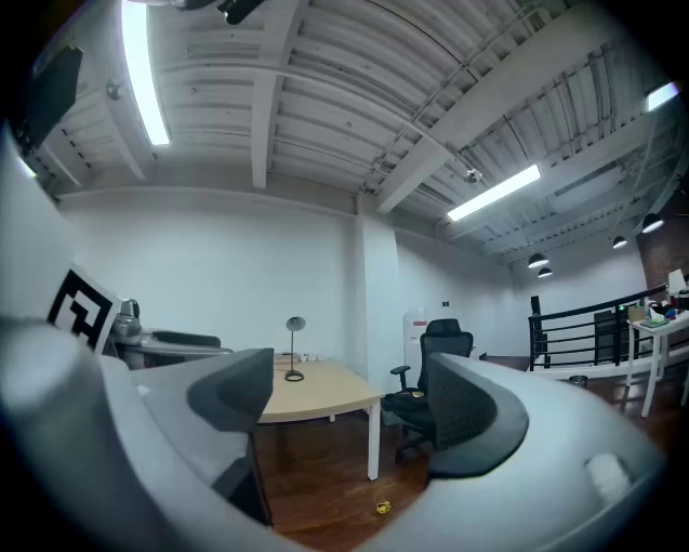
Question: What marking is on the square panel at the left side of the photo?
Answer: It has a blocky black-and-white pattern like a fiducial marker.

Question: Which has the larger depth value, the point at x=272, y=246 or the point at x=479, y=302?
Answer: point at x=479, y=302

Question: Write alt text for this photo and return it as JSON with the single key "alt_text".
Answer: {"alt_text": "Wide fisheye view from a gripper of a white-walled room with exposed ceiling beams, furniture and a dark wood floor."}

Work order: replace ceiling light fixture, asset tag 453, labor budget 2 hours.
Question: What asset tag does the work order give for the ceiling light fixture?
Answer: The work order gives asset tag 453.

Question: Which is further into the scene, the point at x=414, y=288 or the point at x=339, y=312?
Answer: point at x=414, y=288

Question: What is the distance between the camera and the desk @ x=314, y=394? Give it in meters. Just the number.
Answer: 0.83

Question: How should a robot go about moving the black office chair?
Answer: Hold it firmly by the backrest and push it slowly, since it may roll or swivel.

